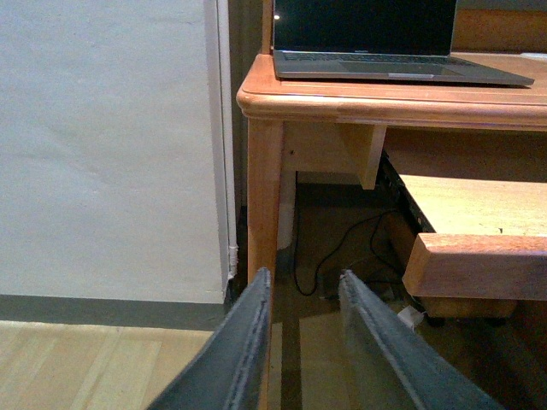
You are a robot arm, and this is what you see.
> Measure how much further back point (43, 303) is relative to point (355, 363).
0.842 m behind.
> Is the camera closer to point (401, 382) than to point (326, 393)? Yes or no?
yes
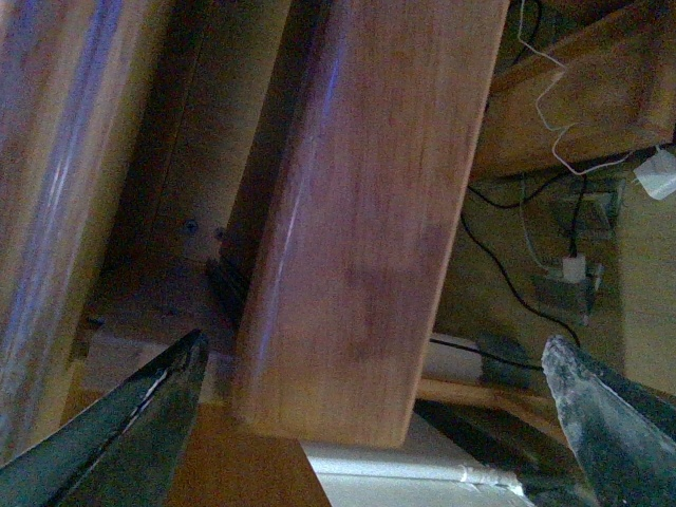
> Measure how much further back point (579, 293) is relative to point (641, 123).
0.103 m behind.
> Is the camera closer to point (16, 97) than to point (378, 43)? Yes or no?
yes
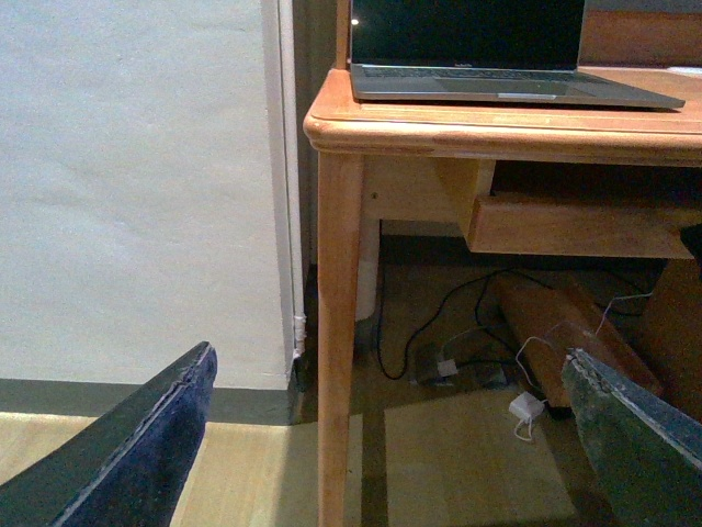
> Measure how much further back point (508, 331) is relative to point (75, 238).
0.563 m behind.
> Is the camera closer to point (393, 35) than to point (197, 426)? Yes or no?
no
